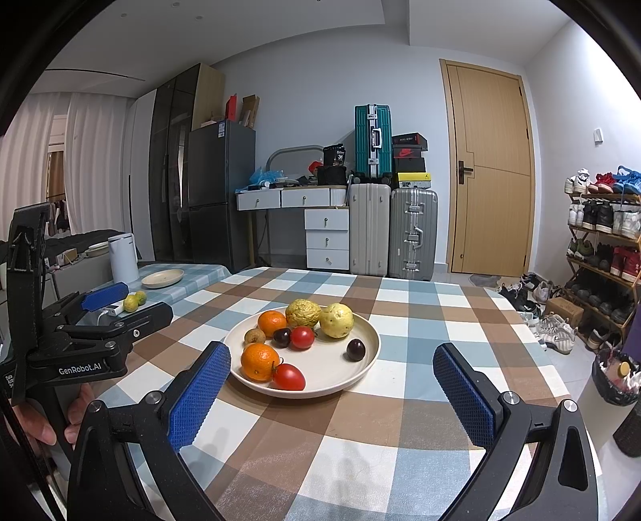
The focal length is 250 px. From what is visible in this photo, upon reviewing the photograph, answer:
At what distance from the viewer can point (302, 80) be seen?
194.4 cm

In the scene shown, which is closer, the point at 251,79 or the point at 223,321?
the point at 223,321

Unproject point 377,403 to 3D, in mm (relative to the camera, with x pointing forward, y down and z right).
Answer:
(226, 130, 47)

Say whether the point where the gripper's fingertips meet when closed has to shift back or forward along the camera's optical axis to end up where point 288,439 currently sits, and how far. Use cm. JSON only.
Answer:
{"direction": "forward", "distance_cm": 5.3}

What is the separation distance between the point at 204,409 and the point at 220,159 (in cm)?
229.1

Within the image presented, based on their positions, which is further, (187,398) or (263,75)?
(263,75)

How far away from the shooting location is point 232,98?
6.286 ft

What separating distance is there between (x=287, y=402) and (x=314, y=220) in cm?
175.3

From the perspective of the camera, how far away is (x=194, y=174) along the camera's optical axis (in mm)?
1975

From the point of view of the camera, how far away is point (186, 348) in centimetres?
30.7

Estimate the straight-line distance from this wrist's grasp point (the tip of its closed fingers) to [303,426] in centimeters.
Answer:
12.7

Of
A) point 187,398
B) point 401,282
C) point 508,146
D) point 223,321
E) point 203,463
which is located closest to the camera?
point 187,398

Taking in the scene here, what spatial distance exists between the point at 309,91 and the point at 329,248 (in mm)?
1674

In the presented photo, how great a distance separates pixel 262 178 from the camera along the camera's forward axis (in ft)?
6.698

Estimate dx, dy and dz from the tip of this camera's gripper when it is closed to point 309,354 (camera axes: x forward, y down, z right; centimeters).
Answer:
(17.9, 6.4, -3.0)

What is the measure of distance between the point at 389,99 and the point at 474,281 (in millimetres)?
1900

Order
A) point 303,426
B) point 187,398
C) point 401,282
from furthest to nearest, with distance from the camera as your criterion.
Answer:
1. point 401,282
2. point 303,426
3. point 187,398

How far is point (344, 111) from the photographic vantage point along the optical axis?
1.982 m

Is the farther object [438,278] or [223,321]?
[438,278]

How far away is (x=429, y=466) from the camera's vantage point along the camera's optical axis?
145 millimetres

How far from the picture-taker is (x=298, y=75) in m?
1.933

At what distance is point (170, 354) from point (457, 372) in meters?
0.356

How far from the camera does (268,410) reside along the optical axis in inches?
8.48

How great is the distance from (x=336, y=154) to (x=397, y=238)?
2.618ft

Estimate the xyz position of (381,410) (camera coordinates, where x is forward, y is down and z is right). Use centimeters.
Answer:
(21.7, 13.2, 5.0)

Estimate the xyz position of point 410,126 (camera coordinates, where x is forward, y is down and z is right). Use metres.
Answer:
(1.901, -1.410, 0.738)

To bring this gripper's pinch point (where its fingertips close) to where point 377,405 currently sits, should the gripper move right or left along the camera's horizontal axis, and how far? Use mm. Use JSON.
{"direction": "right", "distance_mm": 46}
